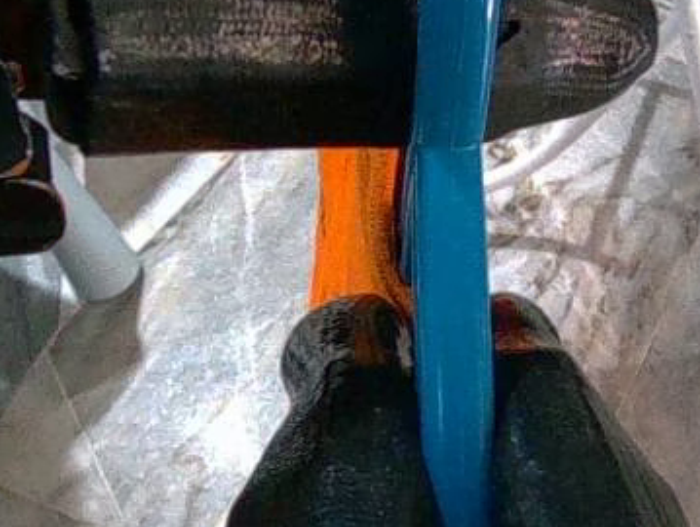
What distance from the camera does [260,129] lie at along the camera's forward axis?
0.082 meters

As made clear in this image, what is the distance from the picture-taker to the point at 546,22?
0.086 m

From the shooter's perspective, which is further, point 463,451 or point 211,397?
point 211,397

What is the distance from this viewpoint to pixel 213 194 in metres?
1.067

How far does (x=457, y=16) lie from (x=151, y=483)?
0.818 meters

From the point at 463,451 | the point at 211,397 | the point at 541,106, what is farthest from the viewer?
the point at 211,397

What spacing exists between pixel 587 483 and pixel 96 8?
59 mm

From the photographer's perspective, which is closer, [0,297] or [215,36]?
[215,36]

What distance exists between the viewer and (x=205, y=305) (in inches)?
37.54

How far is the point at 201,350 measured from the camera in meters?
0.914

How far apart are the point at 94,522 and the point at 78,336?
22.8 cm

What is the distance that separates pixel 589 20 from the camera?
8.9 centimetres

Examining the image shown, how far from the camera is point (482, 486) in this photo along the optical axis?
0.065 m

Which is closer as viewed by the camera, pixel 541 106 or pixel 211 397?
pixel 541 106

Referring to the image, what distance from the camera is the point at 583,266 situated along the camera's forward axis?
956 millimetres

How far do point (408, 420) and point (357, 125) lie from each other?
32 mm

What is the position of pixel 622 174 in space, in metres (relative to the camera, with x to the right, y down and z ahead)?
(0.364, -0.118, 1.045)

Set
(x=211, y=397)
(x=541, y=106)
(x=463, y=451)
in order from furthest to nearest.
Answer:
(x=211, y=397) → (x=541, y=106) → (x=463, y=451)

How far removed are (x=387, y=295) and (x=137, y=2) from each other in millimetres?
43

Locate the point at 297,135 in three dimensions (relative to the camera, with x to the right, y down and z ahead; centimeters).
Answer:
(-0.5, -1.3, 8.4)

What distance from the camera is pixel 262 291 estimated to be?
3.150 feet

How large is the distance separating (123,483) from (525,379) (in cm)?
82.2

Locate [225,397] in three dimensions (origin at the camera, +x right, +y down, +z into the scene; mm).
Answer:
(-135, 146, 876)
